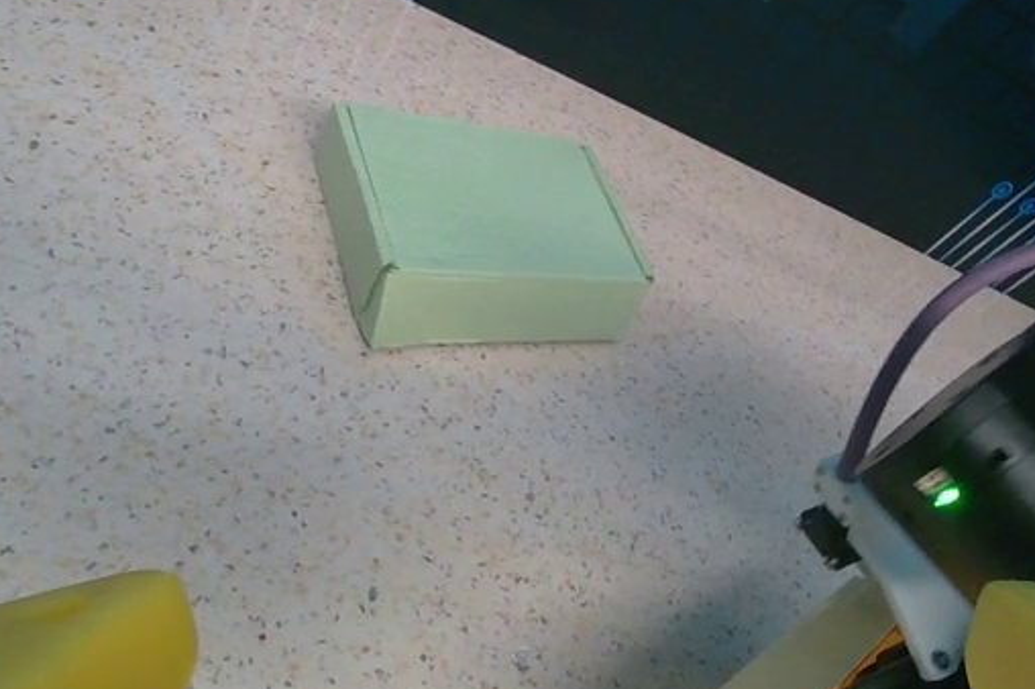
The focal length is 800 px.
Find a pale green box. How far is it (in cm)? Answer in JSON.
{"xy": [475, 235], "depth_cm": 37.2}
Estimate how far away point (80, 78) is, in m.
0.36
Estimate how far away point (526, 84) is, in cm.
55.1
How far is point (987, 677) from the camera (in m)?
0.09
